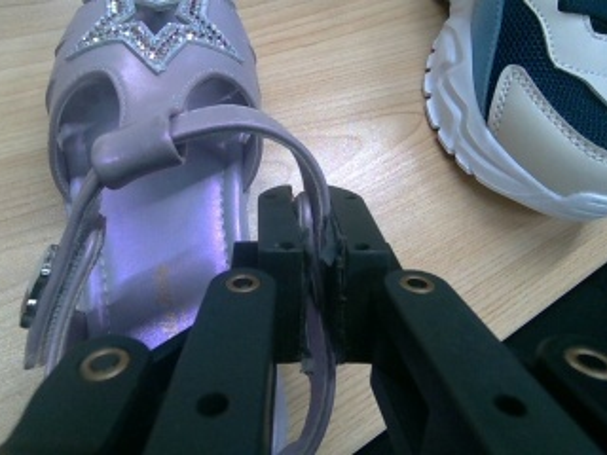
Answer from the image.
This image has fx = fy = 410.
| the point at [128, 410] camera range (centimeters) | 5.1 |
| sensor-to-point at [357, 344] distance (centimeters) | 8.5 |
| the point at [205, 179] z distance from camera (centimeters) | 11.6 |
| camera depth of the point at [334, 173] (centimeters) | 17.2 |
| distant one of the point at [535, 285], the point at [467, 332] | point at [535, 285] |
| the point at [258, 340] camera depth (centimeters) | 6.2 |
